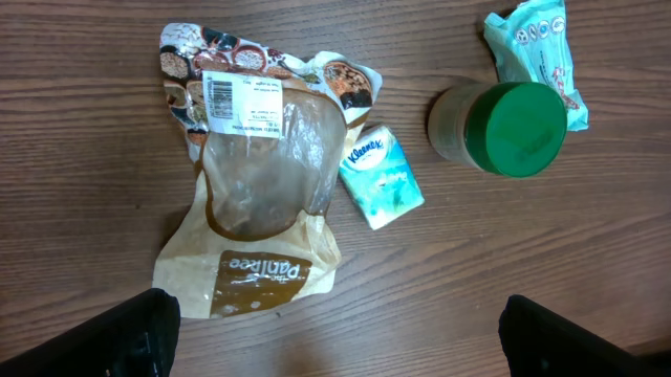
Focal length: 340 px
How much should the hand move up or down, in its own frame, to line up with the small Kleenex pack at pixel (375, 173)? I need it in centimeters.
down 3.7 cm

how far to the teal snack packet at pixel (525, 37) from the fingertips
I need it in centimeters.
28.9 cm

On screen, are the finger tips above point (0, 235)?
no

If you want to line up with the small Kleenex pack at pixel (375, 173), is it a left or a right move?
right

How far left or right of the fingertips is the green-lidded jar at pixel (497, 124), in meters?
right 0.108 m

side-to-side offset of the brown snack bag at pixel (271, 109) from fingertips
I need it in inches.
left 1.7 in

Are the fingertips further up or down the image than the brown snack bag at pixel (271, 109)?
down

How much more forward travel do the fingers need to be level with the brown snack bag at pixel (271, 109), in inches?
5.9 in

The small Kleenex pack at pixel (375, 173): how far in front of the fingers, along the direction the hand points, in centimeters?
18.2 cm

